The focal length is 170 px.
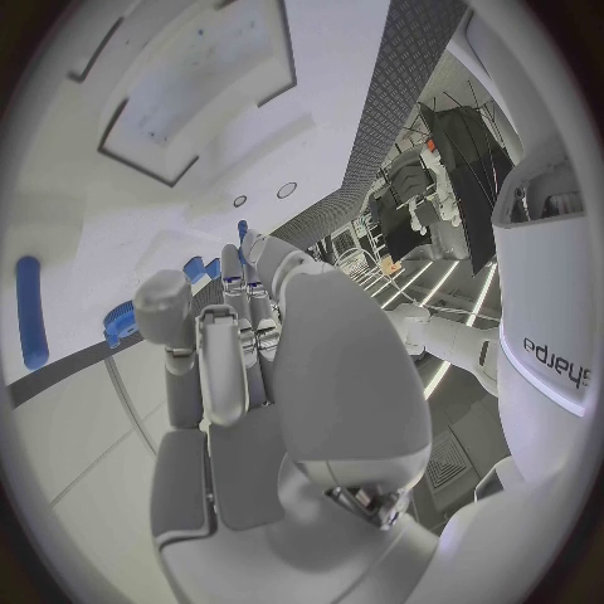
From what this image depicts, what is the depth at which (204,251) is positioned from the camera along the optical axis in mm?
164

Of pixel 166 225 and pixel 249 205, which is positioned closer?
pixel 166 225

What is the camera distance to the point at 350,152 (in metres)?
0.156

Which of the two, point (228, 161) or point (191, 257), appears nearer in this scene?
point (228, 161)

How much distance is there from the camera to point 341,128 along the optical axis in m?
0.111

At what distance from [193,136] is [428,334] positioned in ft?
1.724

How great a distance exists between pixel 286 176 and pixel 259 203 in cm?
3.3

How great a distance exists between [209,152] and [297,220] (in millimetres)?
221

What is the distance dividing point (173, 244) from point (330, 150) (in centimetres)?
15.6

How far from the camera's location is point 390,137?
0.159 metres

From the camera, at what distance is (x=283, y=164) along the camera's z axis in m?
0.116

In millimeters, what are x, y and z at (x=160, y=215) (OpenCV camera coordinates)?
(-89, -45, 84)

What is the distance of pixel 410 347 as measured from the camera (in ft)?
1.360

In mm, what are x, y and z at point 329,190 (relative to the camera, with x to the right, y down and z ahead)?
(47, -129, 225)

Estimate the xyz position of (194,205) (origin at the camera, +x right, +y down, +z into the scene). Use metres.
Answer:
(-0.072, -0.054, 0.100)

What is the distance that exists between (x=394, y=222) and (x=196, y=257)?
114.34 inches

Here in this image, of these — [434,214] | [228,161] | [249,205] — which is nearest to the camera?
[228,161]

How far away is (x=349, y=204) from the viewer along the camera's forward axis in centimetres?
35.9

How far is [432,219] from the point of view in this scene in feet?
5.858

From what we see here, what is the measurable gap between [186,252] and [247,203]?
71 millimetres

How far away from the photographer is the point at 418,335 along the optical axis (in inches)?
15.45

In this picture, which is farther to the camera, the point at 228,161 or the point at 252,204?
the point at 252,204

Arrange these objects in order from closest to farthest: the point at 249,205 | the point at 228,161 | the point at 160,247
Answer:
the point at 228,161, the point at 160,247, the point at 249,205
